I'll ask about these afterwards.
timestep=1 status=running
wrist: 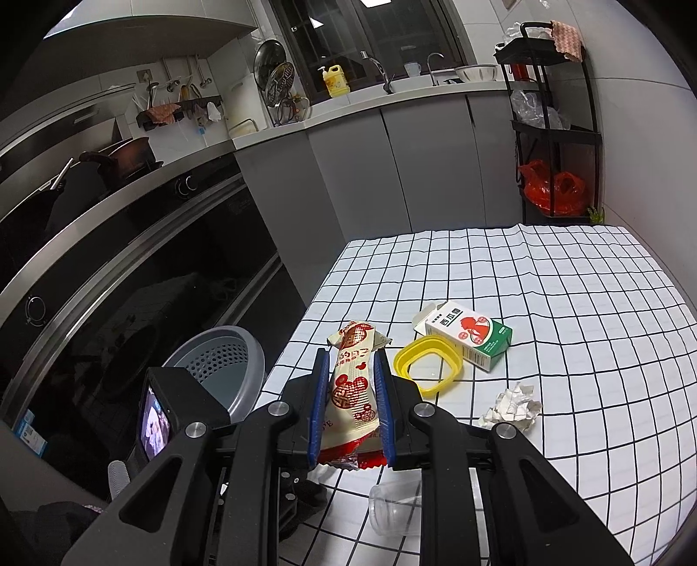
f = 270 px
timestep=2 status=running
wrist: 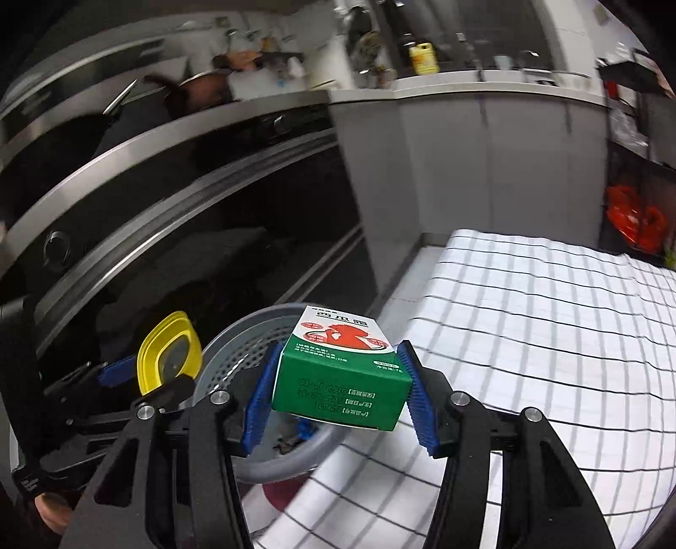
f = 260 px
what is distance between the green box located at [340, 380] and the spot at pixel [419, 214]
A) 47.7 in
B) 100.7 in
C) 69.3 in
A) 47.7 in
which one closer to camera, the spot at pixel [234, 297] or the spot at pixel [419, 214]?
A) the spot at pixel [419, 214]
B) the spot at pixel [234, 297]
B) the spot at pixel [234, 297]
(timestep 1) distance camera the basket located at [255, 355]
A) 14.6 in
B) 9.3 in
A) 14.6 in
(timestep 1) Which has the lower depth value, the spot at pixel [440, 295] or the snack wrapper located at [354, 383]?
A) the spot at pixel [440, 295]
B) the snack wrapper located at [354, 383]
B) the snack wrapper located at [354, 383]
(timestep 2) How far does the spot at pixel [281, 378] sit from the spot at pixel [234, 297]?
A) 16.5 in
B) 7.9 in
A) 16.5 in
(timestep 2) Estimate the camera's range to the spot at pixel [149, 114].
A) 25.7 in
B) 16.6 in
B) 16.6 in
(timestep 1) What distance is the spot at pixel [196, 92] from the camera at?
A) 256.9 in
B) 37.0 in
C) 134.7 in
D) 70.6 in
B) 37.0 in
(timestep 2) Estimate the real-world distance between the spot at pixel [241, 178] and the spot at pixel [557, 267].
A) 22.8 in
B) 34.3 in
A) 22.8 in
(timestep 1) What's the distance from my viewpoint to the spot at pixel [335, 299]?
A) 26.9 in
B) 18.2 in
B) 18.2 in
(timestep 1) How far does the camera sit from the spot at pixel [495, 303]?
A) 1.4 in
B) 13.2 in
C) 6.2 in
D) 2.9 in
B) 13.2 in
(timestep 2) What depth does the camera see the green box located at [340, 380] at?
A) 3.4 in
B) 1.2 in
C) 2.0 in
A) 3.4 in
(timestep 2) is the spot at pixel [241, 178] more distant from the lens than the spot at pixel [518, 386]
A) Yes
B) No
A) Yes
